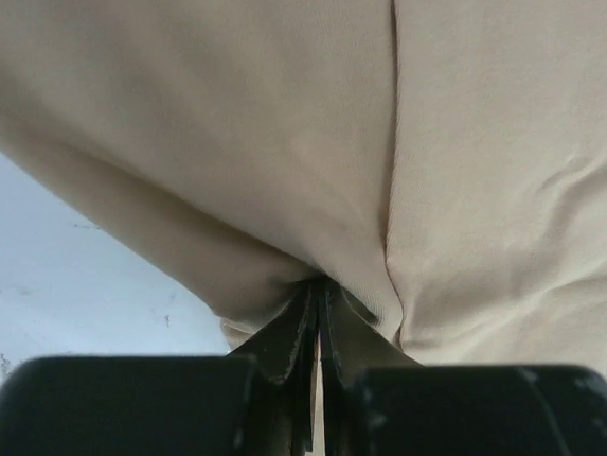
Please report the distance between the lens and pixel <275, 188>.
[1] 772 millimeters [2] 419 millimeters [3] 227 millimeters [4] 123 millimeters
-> [4]
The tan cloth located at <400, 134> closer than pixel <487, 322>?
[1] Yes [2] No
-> [1]
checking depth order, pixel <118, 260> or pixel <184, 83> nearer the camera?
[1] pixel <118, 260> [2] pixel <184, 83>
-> [2]
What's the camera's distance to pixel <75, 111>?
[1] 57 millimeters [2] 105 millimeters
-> [2]
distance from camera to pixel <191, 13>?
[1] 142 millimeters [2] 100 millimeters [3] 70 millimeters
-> [2]
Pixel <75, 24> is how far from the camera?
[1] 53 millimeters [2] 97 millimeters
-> [2]
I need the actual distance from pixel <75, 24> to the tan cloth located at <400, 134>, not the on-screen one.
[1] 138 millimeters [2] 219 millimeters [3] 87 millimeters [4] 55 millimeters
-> [3]
